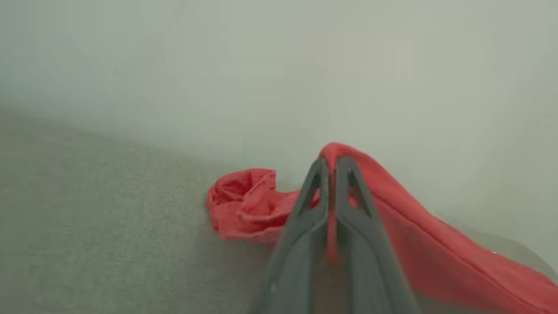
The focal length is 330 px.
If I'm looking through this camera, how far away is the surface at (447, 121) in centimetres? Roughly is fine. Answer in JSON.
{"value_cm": 58}
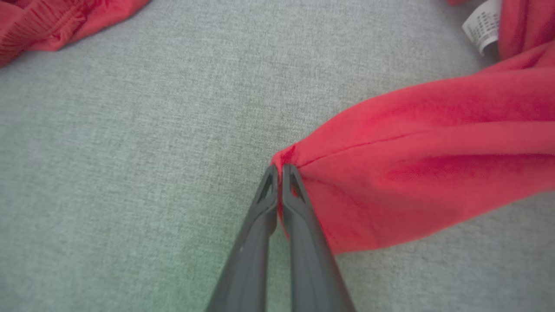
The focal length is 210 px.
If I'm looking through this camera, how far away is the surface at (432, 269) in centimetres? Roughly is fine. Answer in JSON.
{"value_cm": 10}
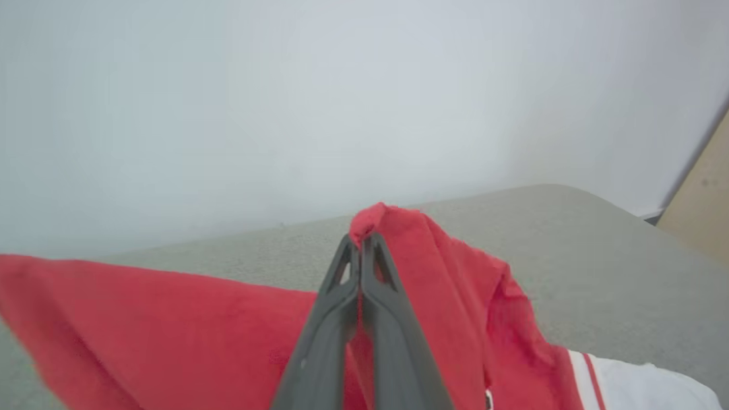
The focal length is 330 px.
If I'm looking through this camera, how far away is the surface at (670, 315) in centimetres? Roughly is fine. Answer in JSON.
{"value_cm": 31}
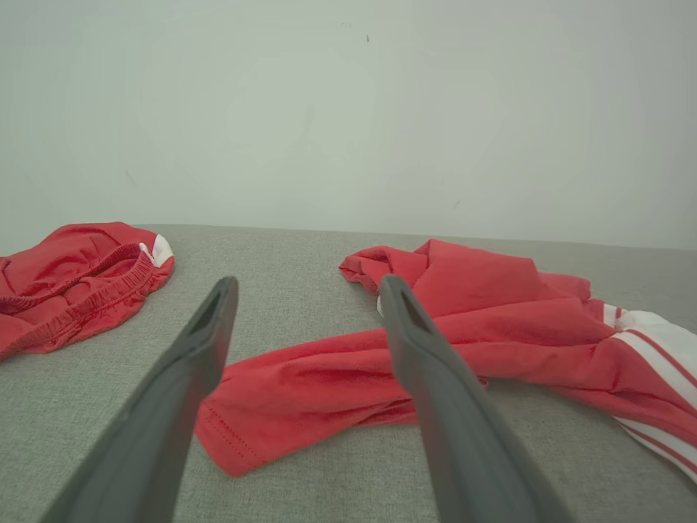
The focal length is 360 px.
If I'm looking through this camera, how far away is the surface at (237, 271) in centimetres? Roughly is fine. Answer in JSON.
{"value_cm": 37}
